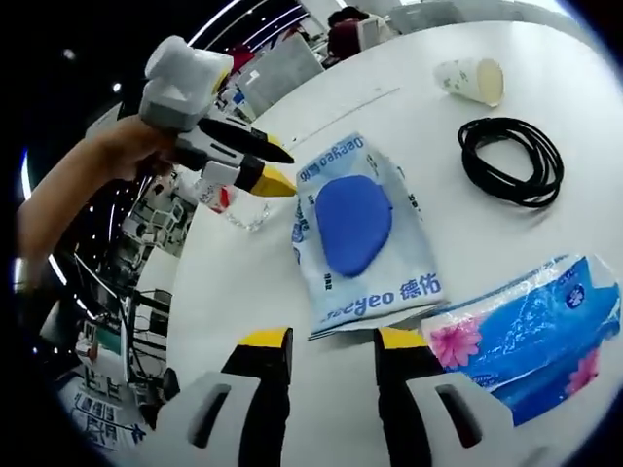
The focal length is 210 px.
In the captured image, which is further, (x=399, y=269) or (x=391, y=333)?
(x=399, y=269)

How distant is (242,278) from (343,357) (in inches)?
7.61

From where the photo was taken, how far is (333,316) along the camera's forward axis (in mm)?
158

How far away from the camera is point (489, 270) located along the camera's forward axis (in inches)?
4.59

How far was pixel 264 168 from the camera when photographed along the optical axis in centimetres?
18.7

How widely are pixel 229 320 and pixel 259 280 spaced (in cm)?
8.3

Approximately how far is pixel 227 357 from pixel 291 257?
0.175 metres

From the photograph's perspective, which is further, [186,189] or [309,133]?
[309,133]

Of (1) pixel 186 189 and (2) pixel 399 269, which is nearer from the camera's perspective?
(2) pixel 399 269

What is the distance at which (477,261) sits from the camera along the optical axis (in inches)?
4.94

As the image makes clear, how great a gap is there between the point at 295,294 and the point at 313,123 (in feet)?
1.202

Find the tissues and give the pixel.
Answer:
(531, 335)

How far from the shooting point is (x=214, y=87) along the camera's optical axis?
11.7 cm

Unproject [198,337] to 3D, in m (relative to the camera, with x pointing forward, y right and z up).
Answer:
(0.292, -0.241, -0.186)

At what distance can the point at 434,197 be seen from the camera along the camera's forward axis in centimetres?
17.1

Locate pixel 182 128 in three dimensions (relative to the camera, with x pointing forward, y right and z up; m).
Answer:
(0.128, -0.127, 0.095)

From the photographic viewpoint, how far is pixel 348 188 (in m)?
0.217

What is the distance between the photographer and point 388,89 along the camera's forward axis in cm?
31.1
